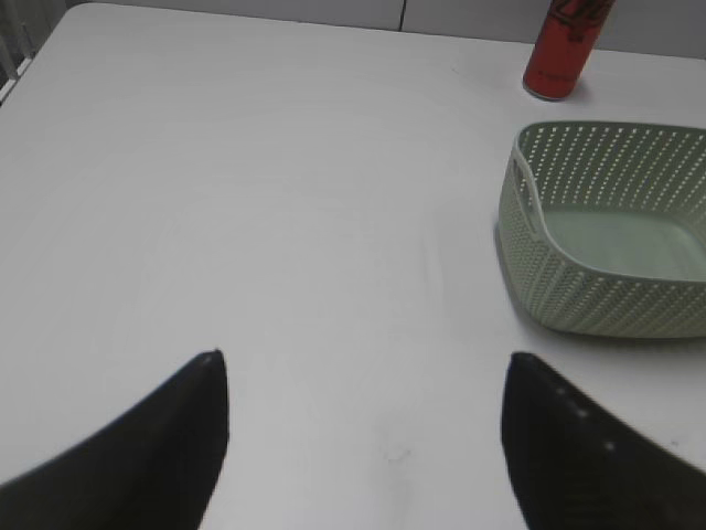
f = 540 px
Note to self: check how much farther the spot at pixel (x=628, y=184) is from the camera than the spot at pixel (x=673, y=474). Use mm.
405
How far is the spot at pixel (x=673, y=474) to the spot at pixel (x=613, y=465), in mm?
7
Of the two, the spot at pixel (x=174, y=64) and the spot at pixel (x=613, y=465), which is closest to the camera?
spot at pixel (x=613, y=465)
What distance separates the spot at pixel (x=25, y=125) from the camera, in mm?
506
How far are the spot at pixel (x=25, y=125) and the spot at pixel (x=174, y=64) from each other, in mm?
167
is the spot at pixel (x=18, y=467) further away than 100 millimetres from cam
yes
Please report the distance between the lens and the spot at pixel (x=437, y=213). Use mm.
462
